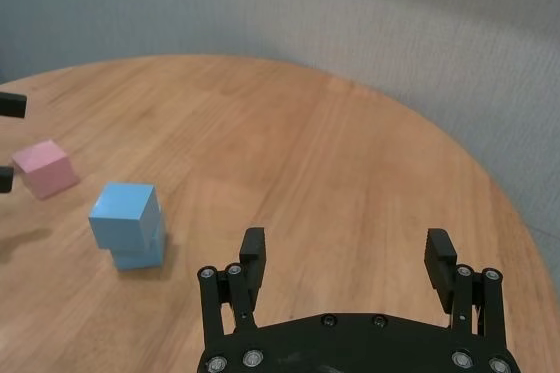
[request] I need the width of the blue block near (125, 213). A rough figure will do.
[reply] I'd put it at 4 centimeters.
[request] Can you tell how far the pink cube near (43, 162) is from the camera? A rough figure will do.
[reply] 31 centimeters.
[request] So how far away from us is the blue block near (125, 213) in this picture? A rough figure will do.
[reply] The camera is 24 centimeters from the blue block near (125, 213).
